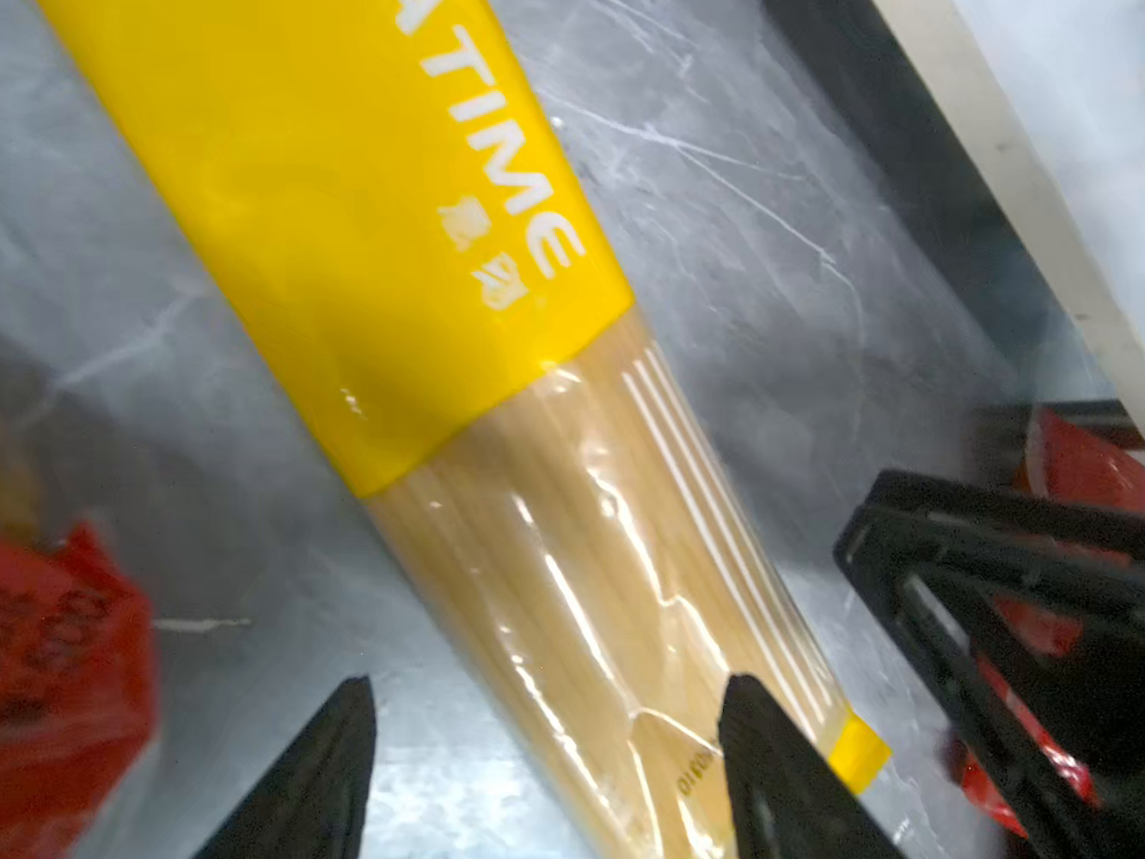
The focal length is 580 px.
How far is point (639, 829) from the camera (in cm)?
13.4
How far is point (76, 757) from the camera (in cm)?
8.0
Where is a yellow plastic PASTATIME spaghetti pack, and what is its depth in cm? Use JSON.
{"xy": [264, 3], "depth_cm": 10.2}
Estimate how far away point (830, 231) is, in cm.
23.0
